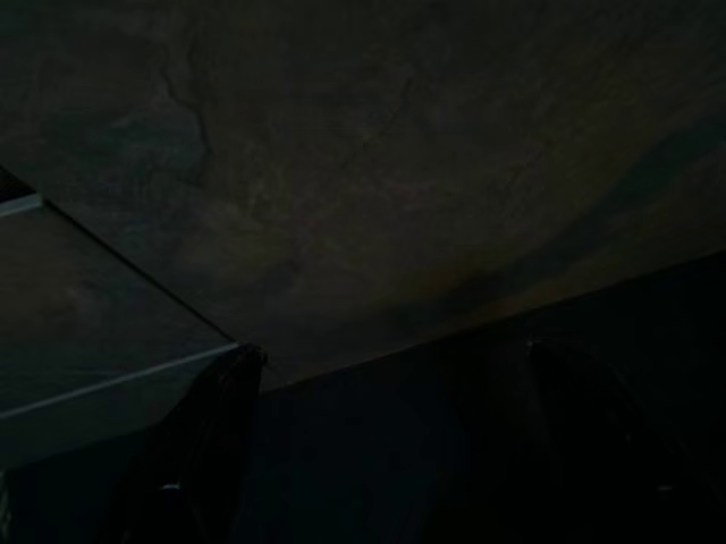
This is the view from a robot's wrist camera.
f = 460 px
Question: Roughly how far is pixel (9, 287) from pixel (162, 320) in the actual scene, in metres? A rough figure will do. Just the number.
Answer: 0.10

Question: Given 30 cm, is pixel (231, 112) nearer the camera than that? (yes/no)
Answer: yes

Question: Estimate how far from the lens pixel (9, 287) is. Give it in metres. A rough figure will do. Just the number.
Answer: 0.24

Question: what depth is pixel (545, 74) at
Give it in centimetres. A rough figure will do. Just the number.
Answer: 20

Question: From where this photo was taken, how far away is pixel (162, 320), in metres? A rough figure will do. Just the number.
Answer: 0.33

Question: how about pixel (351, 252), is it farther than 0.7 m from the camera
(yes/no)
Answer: no

